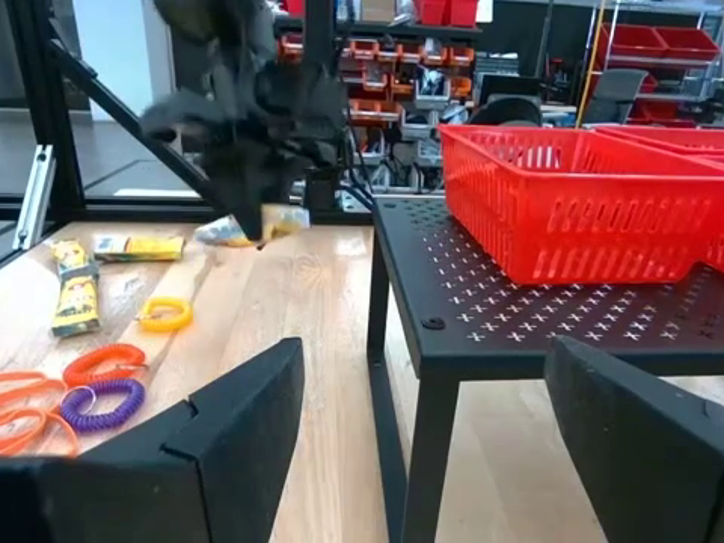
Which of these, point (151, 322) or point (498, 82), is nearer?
point (151, 322)

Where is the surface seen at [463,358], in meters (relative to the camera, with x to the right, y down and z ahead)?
(0.037, 0.031, 0.176)

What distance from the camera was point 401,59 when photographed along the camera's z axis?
220.0 centimetres

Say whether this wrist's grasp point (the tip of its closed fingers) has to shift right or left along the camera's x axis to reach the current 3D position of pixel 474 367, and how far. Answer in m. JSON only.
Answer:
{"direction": "right", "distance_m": 0.028}

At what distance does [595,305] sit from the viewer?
0.21m

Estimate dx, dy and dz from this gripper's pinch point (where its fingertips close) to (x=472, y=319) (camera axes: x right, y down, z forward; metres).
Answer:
(0.033, 0.001, 0.093)

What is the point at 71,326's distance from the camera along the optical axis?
0.42 m

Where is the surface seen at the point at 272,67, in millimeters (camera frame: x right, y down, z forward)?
(-70, -161, 387)

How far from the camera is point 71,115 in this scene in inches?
26.66

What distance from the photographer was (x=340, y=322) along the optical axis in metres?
0.47

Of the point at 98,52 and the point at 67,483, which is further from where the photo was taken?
the point at 98,52

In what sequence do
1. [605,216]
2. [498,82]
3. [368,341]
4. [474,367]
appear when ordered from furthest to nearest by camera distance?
[498,82], [368,341], [605,216], [474,367]

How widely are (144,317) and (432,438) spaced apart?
35.2cm

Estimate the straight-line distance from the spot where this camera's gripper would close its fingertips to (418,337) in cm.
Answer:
7.9

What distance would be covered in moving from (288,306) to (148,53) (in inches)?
165.63

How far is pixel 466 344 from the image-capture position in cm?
18.2

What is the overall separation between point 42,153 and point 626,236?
72.9cm

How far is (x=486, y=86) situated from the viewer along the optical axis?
2.22 metres

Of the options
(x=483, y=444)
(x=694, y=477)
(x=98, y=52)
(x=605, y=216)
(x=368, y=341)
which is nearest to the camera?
(x=694, y=477)

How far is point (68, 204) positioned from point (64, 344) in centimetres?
37.2

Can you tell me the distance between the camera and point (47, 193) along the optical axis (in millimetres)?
674

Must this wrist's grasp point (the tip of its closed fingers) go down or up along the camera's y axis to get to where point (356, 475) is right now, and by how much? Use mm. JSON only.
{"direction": "down", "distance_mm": 105}

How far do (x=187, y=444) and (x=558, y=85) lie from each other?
446.7 centimetres

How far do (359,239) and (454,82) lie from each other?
182.5 centimetres

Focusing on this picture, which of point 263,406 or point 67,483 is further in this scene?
point 263,406

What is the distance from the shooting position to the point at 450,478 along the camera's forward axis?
0.30m

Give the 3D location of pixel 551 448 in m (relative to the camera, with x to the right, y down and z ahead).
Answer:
(0.127, 0.119, 0.322)
